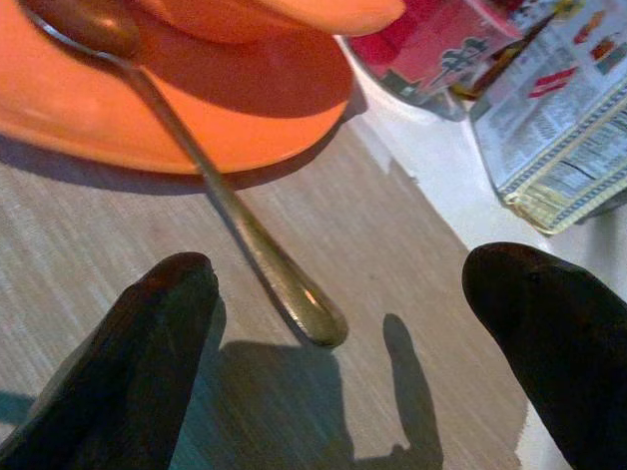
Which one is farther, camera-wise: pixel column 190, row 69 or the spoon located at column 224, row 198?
pixel column 190, row 69

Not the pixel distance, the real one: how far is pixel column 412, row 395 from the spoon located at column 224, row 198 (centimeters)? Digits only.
10.6

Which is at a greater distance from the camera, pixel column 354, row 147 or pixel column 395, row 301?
pixel column 354, row 147

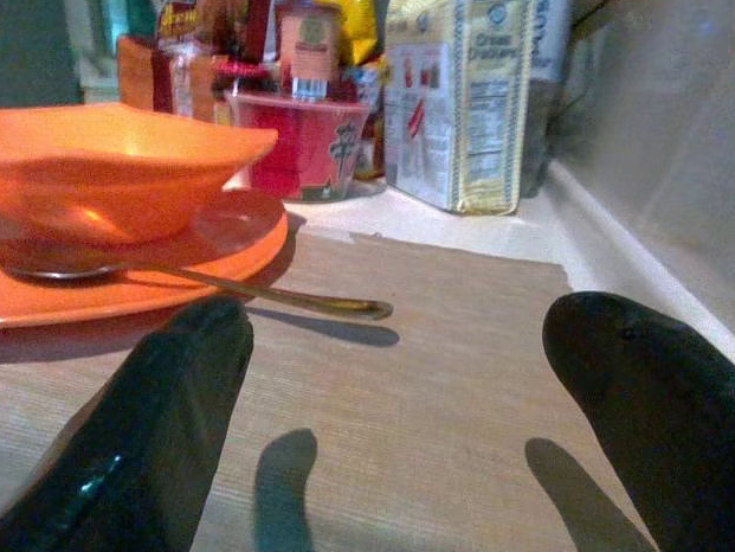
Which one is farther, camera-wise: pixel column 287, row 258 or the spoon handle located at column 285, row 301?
pixel column 287, row 258

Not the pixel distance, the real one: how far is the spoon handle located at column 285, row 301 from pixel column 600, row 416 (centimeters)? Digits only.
13.9

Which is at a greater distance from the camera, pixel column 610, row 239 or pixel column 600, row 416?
pixel column 610, row 239

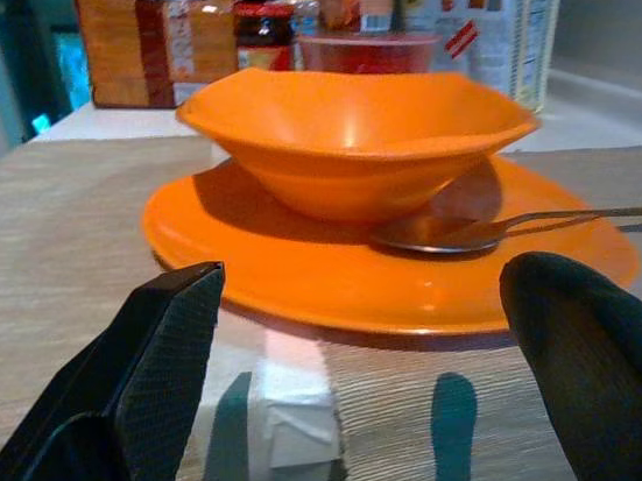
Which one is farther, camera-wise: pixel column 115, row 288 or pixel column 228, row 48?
pixel column 228, row 48

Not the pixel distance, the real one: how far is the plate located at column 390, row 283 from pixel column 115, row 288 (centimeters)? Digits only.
12.0

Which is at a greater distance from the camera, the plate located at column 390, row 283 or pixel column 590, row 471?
plate located at column 390, row 283

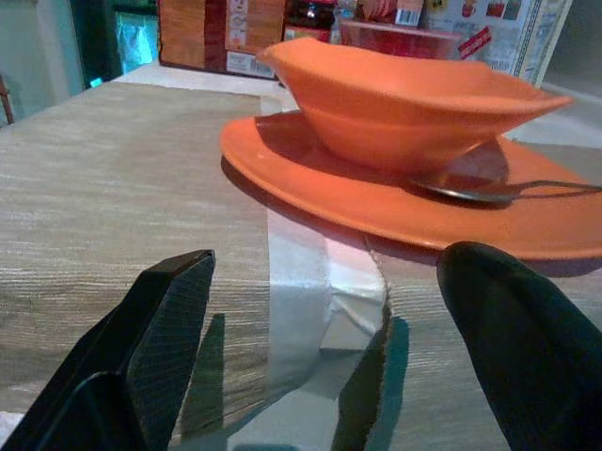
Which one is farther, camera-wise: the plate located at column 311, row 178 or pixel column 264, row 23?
pixel column 264, row 23

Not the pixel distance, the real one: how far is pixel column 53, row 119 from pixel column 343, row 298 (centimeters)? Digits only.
24.8

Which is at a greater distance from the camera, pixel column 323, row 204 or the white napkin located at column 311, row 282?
pixel column 323, row 204

